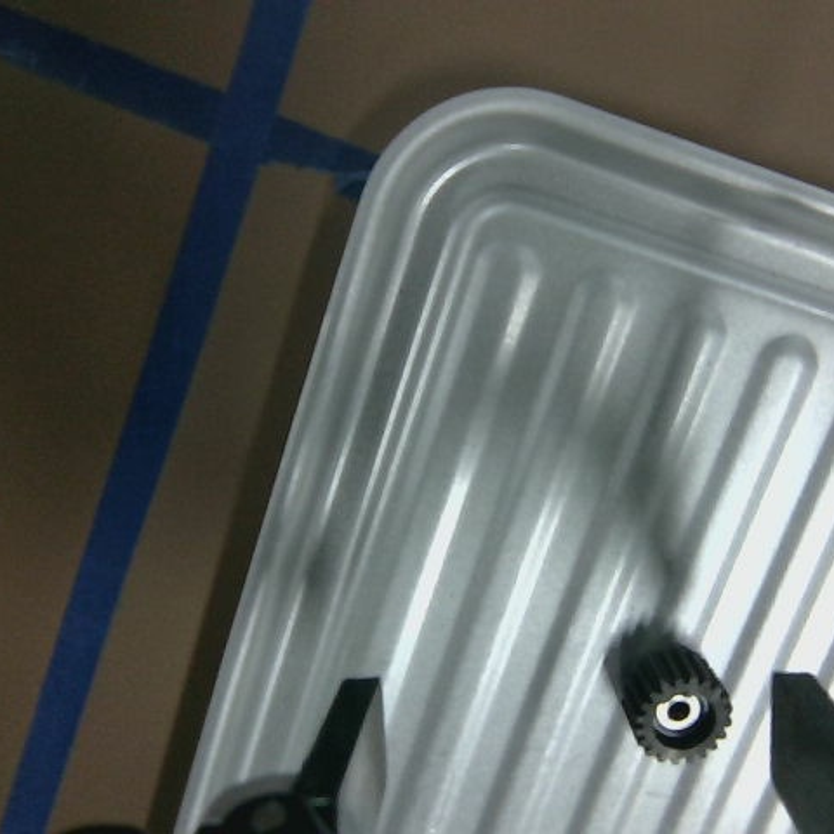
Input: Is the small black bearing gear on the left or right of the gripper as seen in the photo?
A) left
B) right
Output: B)
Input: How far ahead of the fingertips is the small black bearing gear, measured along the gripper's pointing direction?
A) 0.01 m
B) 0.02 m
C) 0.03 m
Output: A)
